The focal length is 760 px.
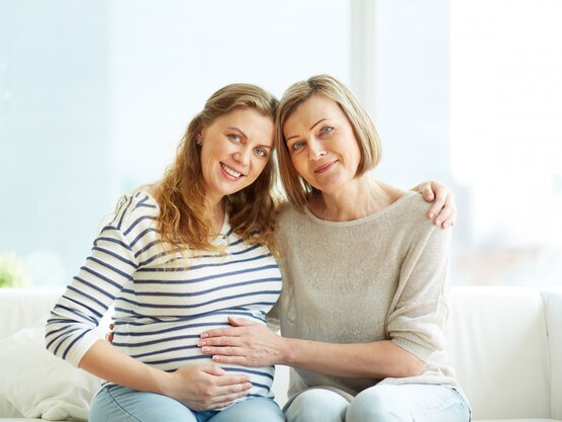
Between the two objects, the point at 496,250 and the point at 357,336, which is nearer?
the point at 357,336

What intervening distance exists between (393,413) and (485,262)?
208 cm

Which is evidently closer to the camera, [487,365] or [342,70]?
[487,365]

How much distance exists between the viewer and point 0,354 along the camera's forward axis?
242 cm

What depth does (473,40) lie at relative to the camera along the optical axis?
361 cm

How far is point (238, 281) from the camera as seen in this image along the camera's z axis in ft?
6.59

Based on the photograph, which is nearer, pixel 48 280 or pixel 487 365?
pixel 487 365

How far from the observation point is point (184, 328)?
1916 mm

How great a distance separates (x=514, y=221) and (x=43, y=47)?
7.94 feet

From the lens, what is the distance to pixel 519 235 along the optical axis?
11.9 ft

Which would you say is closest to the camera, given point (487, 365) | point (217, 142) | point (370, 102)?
point (217, 142)

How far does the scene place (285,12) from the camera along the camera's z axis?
364 cm

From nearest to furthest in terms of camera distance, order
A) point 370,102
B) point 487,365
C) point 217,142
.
point 217,142, point 487,365, point 370,102

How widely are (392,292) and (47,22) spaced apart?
2440mm

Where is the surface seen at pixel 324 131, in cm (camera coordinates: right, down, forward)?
(12, -22, 205)

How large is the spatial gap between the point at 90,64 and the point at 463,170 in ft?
6.13

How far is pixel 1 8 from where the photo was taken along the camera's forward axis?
12.1 ft

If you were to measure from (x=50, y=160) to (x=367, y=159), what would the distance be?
2.08 meters

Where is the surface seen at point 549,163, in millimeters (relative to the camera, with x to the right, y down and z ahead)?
(1273, -225, 3611)

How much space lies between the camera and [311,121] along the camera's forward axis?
2.04 meters

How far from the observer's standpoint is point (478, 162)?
3.61 meters

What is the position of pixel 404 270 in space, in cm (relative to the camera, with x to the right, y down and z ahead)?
(33, 16, 201)

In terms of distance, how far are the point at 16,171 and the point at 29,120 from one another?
26cm
